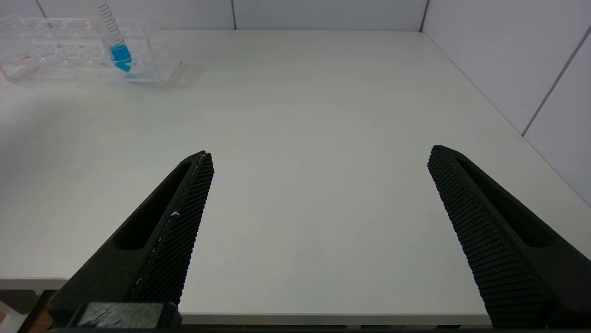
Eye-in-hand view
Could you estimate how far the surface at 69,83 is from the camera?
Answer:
18.9 inches
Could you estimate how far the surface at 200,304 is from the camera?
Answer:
9.1 inches
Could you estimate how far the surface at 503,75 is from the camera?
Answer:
16.7 inches
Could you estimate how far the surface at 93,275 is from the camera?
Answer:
2.7 inches
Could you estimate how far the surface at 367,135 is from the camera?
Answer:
15.3 inches
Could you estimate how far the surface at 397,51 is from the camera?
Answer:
23.4 inches
